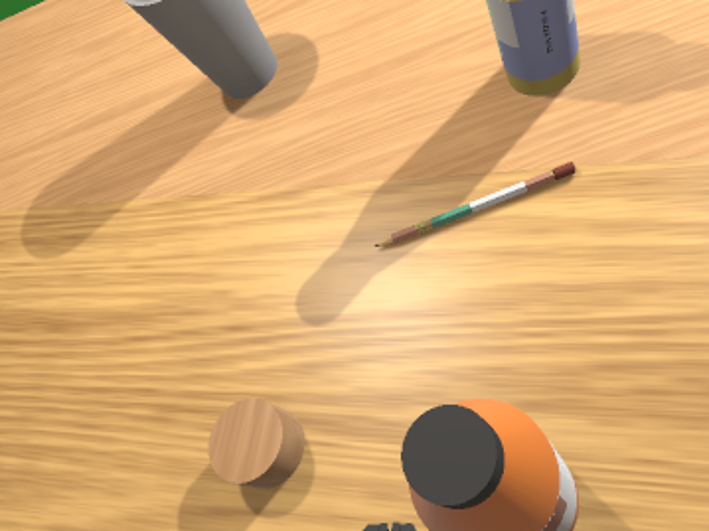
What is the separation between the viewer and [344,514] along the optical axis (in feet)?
1.093

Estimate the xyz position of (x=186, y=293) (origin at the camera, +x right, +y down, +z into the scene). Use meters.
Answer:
(-0.114, 0.020, 0.447)

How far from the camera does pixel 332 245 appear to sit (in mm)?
414

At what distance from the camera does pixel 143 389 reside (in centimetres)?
42.5

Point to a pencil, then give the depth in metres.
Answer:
(480, 204), 0.375 metres

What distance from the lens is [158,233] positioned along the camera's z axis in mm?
483

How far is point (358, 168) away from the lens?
43.5cm

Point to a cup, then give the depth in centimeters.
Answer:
(198, 8), 43.3 centimeters

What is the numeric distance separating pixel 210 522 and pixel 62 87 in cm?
44.4

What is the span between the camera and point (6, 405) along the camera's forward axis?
46.7 cm

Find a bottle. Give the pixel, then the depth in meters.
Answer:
(472, 468), 0.180 meters

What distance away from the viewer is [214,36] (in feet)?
1.490

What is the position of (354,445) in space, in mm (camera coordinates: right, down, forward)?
(1, 101, 348)

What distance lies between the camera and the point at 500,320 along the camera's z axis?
344 millimetres

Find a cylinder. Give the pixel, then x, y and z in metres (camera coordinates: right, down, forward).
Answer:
(255, 445), at (-0.053, 0.098, 0.343)
